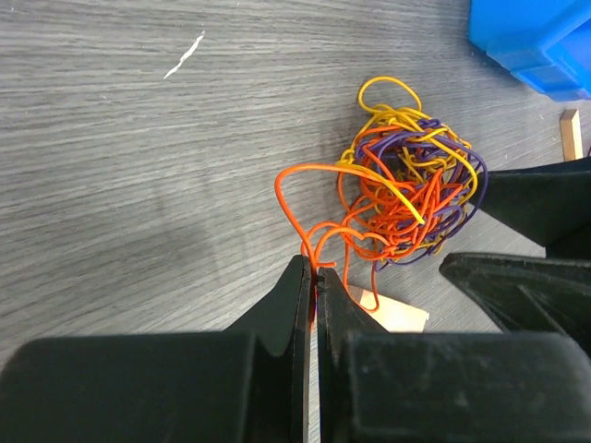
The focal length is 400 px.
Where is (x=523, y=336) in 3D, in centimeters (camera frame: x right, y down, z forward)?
(2.0, 1.0, 3.3)

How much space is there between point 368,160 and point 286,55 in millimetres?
65

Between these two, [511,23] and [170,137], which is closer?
[170,137]

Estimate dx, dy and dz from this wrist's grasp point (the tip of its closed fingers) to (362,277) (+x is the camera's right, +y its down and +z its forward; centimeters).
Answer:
(3.4, 1.5, 9.1)

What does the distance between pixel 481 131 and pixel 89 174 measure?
0.29 meters

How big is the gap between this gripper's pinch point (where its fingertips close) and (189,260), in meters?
0.05

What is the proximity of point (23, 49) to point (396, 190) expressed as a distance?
0.15 metres

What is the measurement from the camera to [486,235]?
346 mm

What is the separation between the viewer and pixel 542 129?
409 mm

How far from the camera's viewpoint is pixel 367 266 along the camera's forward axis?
0.24m

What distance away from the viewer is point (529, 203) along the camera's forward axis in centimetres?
23.4

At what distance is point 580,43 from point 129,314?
41.3 centimetres

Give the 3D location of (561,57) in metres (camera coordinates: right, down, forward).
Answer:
(0.190, -0.117, 0.270)

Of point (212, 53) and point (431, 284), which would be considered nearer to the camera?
point (212, 53)

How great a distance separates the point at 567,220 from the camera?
9.13 inches

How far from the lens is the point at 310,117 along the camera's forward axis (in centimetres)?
20.0

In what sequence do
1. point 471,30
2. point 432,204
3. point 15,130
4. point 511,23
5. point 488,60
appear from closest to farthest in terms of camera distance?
point 15,130 → point 432,204 → point 511,23 → point 471,30 → point 488,60

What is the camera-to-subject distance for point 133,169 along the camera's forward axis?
0.15 m

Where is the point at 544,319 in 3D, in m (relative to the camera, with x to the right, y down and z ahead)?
(0.121, 0.048, 0.184)

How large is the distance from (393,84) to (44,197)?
0.630ft

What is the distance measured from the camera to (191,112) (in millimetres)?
161

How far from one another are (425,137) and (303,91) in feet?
0.21

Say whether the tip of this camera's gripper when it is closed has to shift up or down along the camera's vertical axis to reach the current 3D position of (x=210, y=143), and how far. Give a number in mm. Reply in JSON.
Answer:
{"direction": "up", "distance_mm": 51}

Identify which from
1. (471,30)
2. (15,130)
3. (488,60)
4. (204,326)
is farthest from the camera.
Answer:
(488,60)

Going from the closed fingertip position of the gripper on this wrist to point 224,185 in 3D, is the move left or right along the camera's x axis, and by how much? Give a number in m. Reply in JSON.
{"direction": "left", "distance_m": 0.037}

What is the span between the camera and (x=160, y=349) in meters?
0.03
